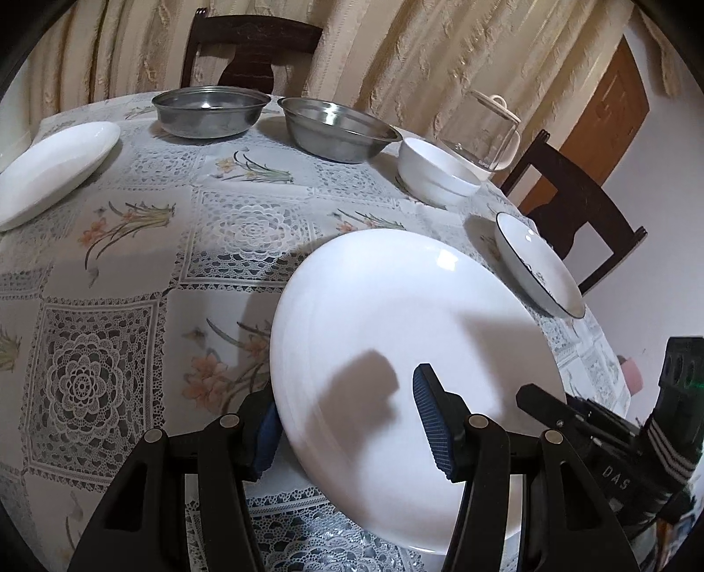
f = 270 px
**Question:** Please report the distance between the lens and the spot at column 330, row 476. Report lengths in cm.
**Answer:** 8

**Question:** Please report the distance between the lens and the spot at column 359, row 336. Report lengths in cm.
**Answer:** 15

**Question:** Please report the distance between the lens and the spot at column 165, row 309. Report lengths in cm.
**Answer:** 12

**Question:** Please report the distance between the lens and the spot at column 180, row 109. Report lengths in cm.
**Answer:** 17

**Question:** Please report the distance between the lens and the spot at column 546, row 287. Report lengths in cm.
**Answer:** 32

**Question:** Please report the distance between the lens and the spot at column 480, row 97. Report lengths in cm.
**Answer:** 40

